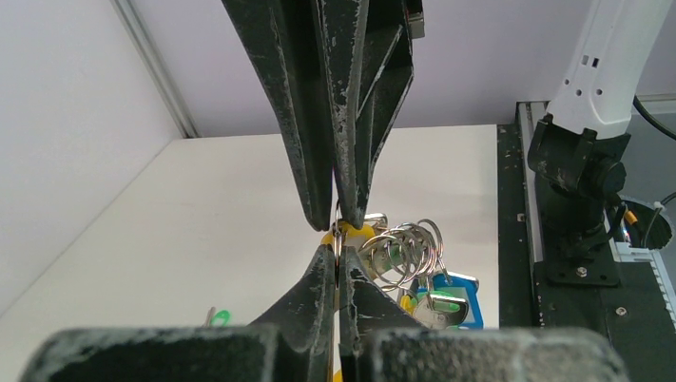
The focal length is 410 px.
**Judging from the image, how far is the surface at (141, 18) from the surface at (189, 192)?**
14.8 inches

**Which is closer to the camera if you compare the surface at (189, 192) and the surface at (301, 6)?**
The surface at (301, 6)

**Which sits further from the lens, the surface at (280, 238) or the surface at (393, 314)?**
The surface at (280, 238)

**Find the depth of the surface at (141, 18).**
32.9 inches

